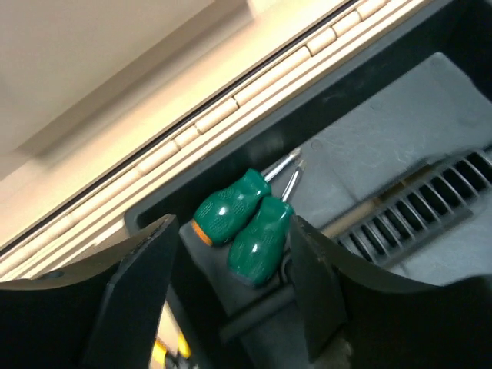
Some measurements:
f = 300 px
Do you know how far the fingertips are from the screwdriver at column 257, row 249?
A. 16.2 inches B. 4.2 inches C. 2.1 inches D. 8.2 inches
C

